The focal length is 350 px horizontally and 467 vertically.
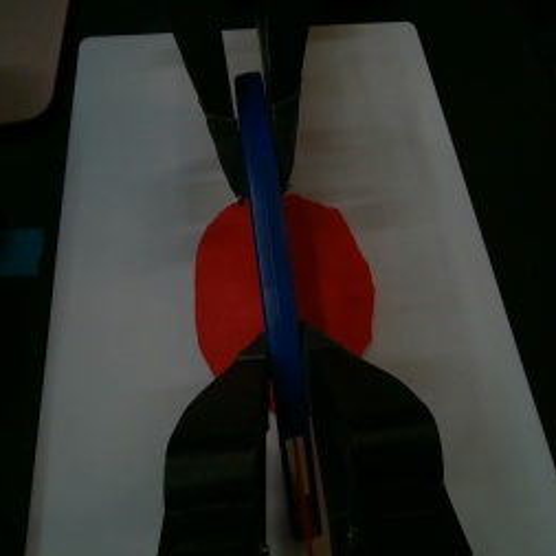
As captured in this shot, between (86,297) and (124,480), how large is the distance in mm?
73

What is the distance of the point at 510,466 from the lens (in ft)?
0.53

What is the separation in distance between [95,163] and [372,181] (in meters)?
0.17

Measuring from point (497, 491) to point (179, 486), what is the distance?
158 mm

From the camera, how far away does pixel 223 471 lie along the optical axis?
0.230 ft

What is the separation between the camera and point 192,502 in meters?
0.07

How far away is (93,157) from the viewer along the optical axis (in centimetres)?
20.6

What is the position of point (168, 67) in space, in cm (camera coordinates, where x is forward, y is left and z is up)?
(23.1, 7.4, 10.7)

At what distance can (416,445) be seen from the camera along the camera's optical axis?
0.233 feet

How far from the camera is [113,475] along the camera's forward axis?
0.503ft

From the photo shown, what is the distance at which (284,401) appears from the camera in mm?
117

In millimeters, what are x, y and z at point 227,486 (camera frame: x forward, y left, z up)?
(70, 10, -32)

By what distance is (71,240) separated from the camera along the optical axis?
18.9cm

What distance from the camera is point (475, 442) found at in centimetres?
16.5

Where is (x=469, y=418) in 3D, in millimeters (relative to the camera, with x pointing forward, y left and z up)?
(168, -94, -52)
